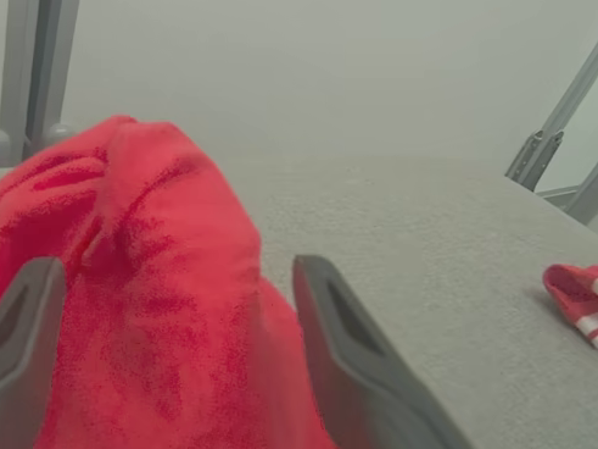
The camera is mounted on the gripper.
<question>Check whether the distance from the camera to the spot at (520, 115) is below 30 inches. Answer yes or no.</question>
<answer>No.</answer>
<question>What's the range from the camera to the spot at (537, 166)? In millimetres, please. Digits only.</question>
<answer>1219</answer>
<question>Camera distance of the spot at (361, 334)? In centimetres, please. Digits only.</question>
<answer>9.1</answer>
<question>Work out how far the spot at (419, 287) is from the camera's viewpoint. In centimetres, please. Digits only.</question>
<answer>36.2</answer>
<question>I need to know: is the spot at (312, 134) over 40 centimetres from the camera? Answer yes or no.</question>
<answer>Yes.</answer>
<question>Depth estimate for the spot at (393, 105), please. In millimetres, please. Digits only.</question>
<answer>944</answer>
